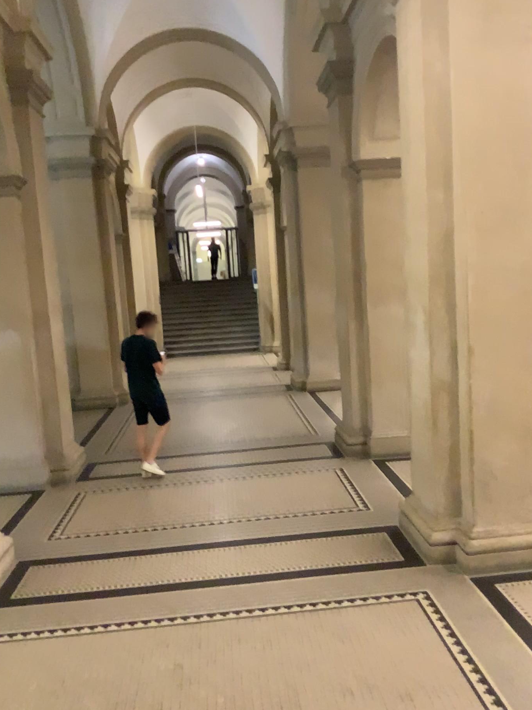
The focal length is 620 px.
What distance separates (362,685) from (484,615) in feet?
3.18

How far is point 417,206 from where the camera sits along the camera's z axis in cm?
430

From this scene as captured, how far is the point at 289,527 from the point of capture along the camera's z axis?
195 inches

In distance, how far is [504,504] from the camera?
4161 mm

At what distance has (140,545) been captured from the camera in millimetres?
4829

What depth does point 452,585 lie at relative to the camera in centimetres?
397

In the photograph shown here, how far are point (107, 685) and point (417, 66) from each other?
4.13 metres

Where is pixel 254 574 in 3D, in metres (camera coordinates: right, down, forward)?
(-0.08, 1.52, 4.29)

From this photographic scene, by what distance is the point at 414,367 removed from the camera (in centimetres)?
454

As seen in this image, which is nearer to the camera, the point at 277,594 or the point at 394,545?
the point at 277,594

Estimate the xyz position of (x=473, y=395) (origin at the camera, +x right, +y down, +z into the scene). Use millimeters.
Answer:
(1409, 279, 4214)

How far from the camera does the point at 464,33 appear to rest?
383cm

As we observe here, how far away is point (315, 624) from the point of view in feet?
11.9

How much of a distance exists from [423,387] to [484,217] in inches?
48.5

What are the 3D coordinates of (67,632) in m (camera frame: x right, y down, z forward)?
(-1.19, 1.66, 3.71)

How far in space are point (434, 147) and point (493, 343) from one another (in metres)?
1.34

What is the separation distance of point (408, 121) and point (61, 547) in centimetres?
408

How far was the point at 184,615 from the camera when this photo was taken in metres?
3.82

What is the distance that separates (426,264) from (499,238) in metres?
0.50
